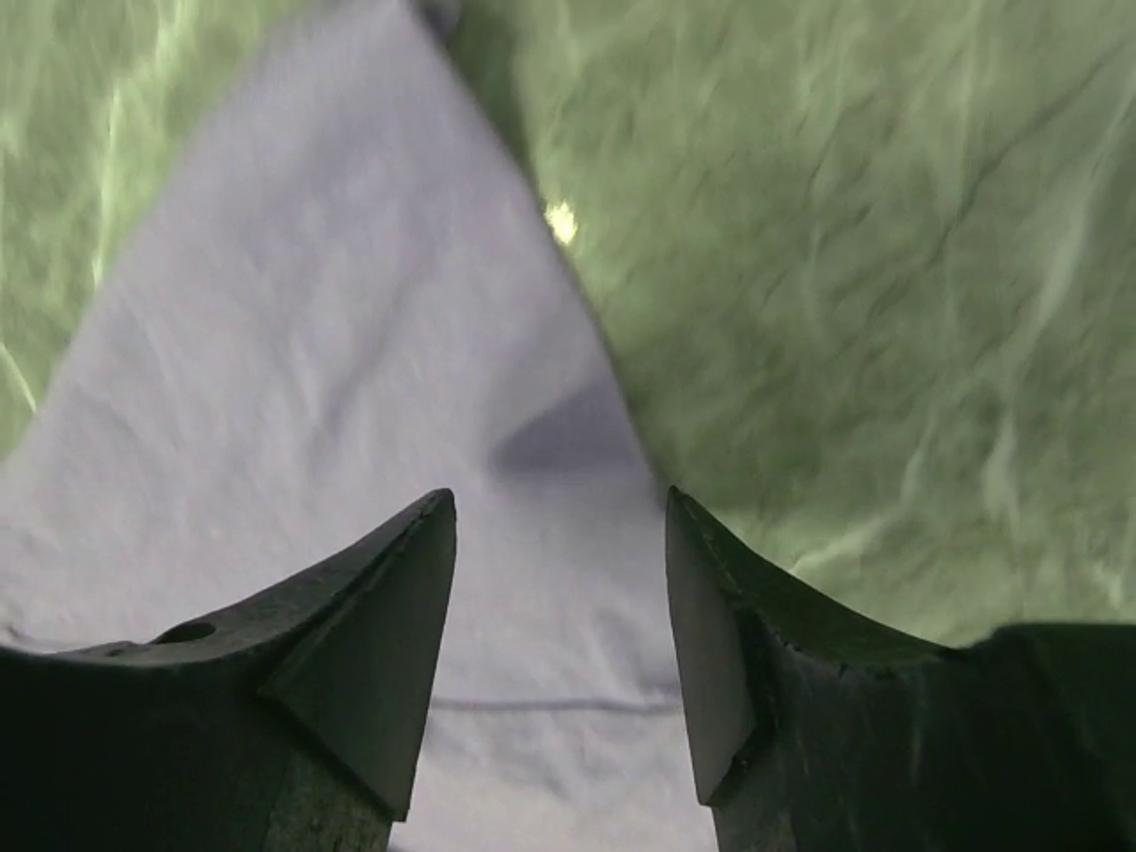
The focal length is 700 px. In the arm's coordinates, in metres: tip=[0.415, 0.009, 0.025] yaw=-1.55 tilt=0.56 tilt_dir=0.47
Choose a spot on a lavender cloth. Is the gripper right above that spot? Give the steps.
Lavender cloth: pixel (338, 329)
Spot straight below the gripper: (574, 484)
Offset right in the image ≈ -0.055 m
Offset up in the image ≈ 0.033 m
Image right, in the arm's axes = (cos(yaw), sin(yaw)) = (cos(-1.55), sin(-1.55)) = (0.021, -1.000)
Image up, in the arm's axes = (-sin(yaw), cos(yaw)) = (1.000, 0.021)
Move = offset right * image right + offset up * image up = -0.055 * (0.021, -1.000) + 0.033 * (1.000, 0.021) = (0.032, 0.056) m
New position = tip + move = (0.415, 0.009) + (0.032, 0.056) = (0.447, 0.065) m
Distance to move = sqrt(0.032^2 + 0.056^2) = 0.064 m
Lined up (within 0.02 m)? 0.064 >= 0.02, so no
